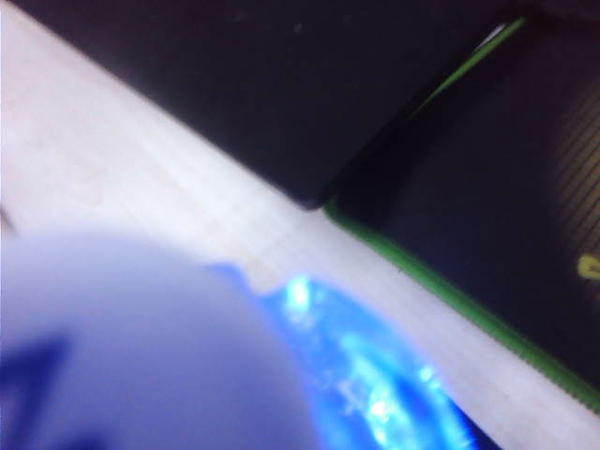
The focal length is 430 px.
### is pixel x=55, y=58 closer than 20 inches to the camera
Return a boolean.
True

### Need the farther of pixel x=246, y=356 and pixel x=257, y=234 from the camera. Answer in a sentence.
Between pixel x=246, y=356 and pixel x=257, y=234, the object deeper in the scene is pixel x=257, y=234.

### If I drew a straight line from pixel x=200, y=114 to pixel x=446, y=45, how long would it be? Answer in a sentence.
Measured point to point, pixel x=200, y=114 and pixel x=446, y=45 are 4.0 inches apart.

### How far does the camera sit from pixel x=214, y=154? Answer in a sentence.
From where the picture was taken, pixel x=214, y=154 is about 10.3 inches away.

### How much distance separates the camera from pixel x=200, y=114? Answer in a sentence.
Seen from the camera, pixel x=200, y=114 lies at a depth of 6.6 inches.

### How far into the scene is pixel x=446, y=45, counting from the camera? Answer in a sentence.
The distance from the camera to pixel x=446, y=45 is 6.8 inches.

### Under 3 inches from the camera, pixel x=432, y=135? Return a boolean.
False

